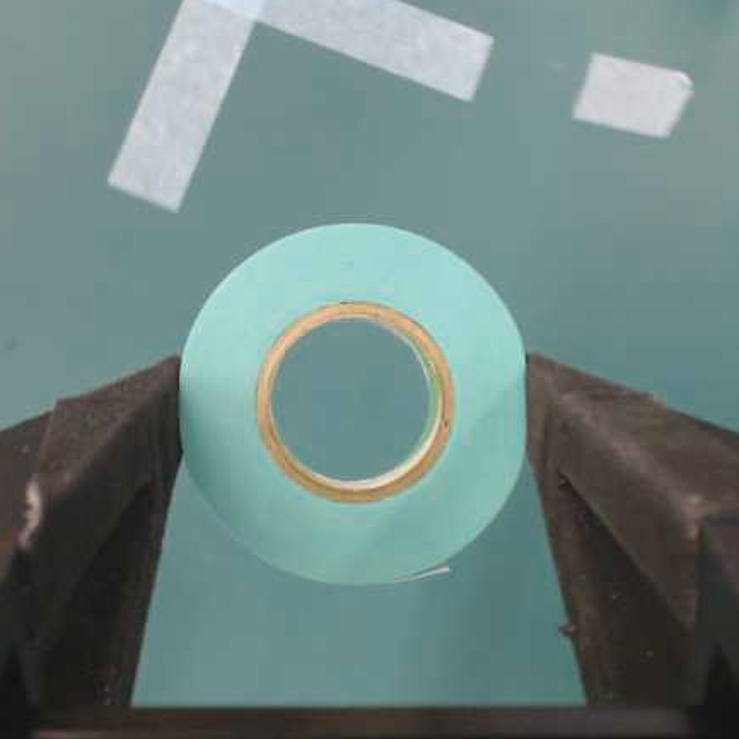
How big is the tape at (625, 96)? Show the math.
Real size ≈ 2.7 cm
Edges: (582, 85), (684, 108)
Size in the image = √((684 − 582)² + (108 − 85)²) = 105 px
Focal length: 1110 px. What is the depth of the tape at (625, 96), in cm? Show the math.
Distance = focal length × real size / size in the image = 1110 × 2.7 / 105 = 28.5 cm
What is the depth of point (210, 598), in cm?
26.6
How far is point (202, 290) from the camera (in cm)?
26.9
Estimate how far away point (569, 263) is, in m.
0.279
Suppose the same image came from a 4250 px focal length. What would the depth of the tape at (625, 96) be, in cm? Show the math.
Distance = focal length × real size / size in the image = 4250 × 2.7 / 105 = 109.3 cm
